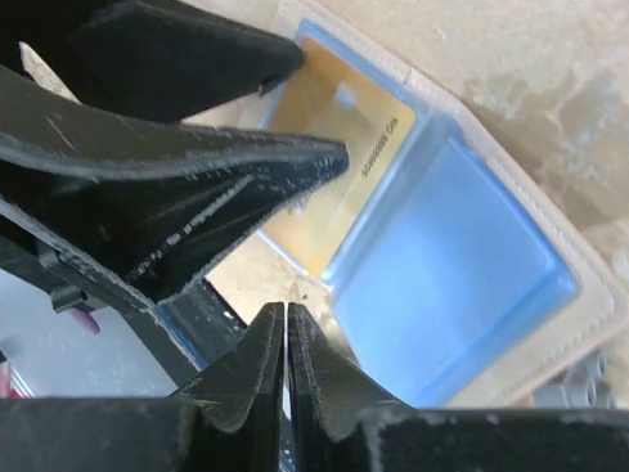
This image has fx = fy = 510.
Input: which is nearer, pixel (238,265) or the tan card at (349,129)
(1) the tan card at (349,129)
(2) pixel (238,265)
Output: 1
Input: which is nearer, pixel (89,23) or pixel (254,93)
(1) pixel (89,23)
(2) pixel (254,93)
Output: 1
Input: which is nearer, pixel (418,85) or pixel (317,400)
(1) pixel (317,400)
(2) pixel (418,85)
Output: 1
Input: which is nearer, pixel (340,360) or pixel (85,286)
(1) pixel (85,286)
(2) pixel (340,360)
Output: 2
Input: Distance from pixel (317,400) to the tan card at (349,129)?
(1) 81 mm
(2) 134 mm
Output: 2
